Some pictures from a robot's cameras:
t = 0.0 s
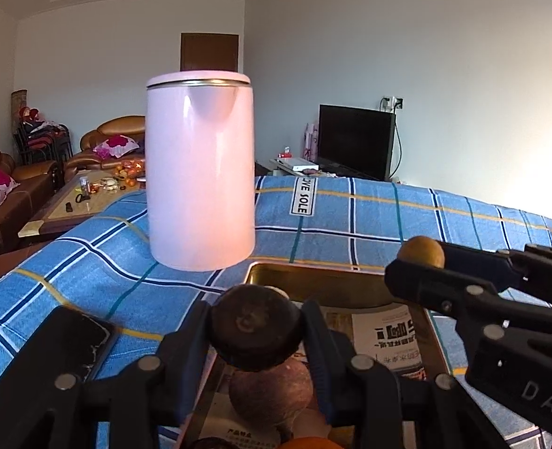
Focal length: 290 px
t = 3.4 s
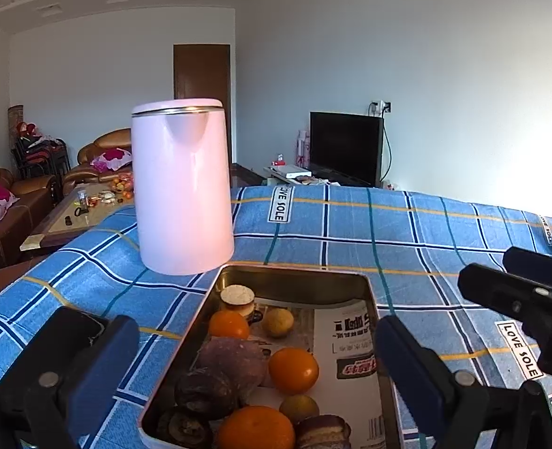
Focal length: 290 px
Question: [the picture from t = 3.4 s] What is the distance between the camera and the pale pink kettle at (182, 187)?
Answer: 31.8 cm

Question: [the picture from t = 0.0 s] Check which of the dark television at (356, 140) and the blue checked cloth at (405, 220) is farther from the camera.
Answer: the dark television

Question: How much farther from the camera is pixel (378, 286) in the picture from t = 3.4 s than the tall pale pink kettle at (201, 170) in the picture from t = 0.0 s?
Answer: 5.3 cm

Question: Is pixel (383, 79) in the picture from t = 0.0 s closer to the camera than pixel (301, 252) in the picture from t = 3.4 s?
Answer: no

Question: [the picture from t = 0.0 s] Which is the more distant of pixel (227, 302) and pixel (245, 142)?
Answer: pixel (245, 142)

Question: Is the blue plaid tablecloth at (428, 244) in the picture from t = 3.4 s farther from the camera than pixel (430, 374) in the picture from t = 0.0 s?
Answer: yes

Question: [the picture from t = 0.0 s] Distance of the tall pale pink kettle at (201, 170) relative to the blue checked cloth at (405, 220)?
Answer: 31.8 cm

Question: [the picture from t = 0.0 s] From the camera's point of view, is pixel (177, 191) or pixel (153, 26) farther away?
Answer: pixel (153, 26)

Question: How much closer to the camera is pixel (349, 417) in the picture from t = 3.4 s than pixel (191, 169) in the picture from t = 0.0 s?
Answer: 10.3 cm

